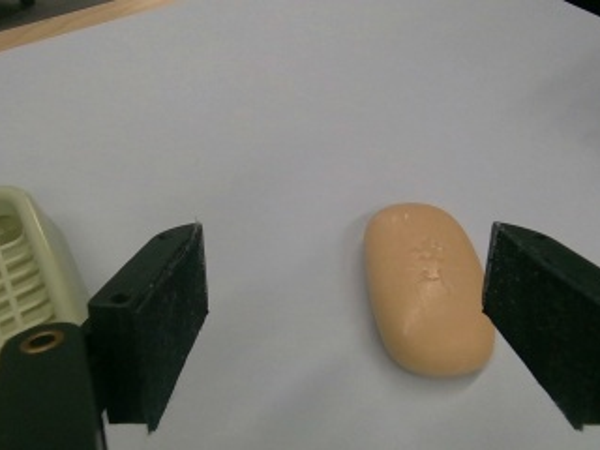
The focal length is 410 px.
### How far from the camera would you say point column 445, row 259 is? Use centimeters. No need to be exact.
~19 centimeters

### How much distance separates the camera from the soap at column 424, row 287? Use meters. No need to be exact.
~0.19 meters

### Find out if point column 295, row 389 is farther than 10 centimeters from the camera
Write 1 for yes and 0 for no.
1

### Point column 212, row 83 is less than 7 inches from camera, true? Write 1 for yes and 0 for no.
0

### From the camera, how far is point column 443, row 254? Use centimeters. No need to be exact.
~20 centimeters

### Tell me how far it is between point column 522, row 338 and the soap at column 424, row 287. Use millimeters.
~101 millimeters

